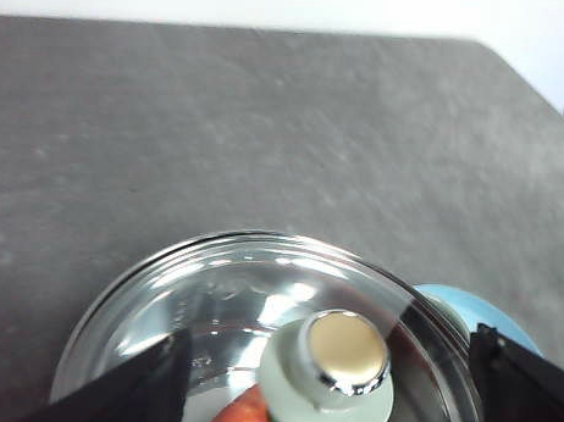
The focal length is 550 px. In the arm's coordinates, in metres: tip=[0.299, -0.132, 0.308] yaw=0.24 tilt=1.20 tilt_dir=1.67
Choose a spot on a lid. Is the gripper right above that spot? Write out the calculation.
Lid: at (300, 353)
Spot straight below the gripper: below the image
Error right in the image ~ 0.019 m
Error up in the image ~ 0.065 m
Image right, in the arm's axes = (cos(yaw), sin(yaw)) = (cos(0.24), sin(0.24)) = (0.971, 0.238)
Image up, in the arm's axes = (-sin(yaw), cos(yaw)) = (-0.238, 0.971)
Move = error right * image right + error up * image up = 0.019 * (0.971, 0.238) + 0.065 * (-0.238, 0.971) = (0.003, 0.068) m
Goal = tip + move = (0.299, -0.132) + (0.003, 0.068) = (0.302, -0.064) m
Length of the move = sqrt(0.003**2 + 0.068**2) = 0.068 m
Lined up (within 0.02 m)? 0.068 >= 0.02, so no
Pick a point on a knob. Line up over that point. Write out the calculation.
Knob: at (331, 378)
Spot straight below the gripper: below the image
Error right in the image ~ 0.033 m
Error up in the image ~ 0.055 m
Image right, in the arm's axes = (cos(yaw), sin(yaw)) = (cos(0.24), sin(0.24)) = (0.971, 0.238)
Image up, in the arm's axes = (-sin(yaw), cos(yaw)) = (-0.238, 0.971)
Move = error right * image right + error up * image up = 0.033 * (0.971, 0.238) + 0.055 * (-0.238, 0.971) = (0.019, 0.061) m
Goal = tip + move = (0.299, -0.132) + (0.019, 0.061) = (0.318, -0.071) m
Length of the move = sqrt(0.019**2 + 0.061**2) = 0.064 m
Lined up before moving (within 0.02 m)? 0.064 >= 0.02, so no
